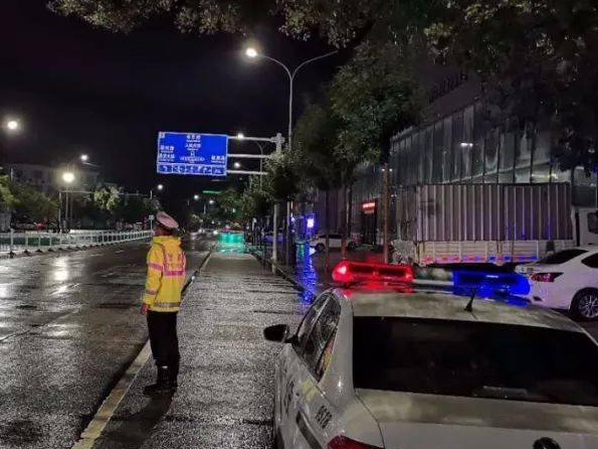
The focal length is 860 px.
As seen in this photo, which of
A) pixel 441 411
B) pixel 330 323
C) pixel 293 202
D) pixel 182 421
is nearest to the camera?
pixel 441 411

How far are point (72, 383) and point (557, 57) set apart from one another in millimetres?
5684

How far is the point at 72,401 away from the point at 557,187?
1498cm

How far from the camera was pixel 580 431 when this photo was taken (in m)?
3.41

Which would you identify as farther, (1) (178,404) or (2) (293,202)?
(2) (293,202)

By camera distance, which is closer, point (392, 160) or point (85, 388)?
point (85, 388)

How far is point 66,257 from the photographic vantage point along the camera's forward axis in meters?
43.6

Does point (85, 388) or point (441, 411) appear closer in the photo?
point (441, 411)

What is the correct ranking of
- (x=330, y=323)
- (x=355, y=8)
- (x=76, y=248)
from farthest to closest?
1. (x=76, y=248)
2. (x=355, y=8)
3. (x=330, y=323)

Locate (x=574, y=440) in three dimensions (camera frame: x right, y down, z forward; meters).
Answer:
(1.04, 0.82, 3.34)

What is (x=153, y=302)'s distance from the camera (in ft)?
27.5

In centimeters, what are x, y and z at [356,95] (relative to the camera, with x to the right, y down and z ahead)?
(149, -339, 2275)

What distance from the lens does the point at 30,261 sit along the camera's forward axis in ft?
124

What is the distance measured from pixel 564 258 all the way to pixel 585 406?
12.6 m

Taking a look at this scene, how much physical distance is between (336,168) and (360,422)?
28.2 meters

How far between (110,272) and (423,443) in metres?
26.7

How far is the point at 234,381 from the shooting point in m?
9.42

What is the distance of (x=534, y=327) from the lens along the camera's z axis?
14.7ft

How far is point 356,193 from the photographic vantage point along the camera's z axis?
56.6 m

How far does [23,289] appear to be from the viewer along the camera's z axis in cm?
2104

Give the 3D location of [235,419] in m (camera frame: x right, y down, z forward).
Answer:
(-0.56, 1.72, 7.57)

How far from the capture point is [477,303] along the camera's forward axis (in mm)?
4960

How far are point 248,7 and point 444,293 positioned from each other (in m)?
5.30
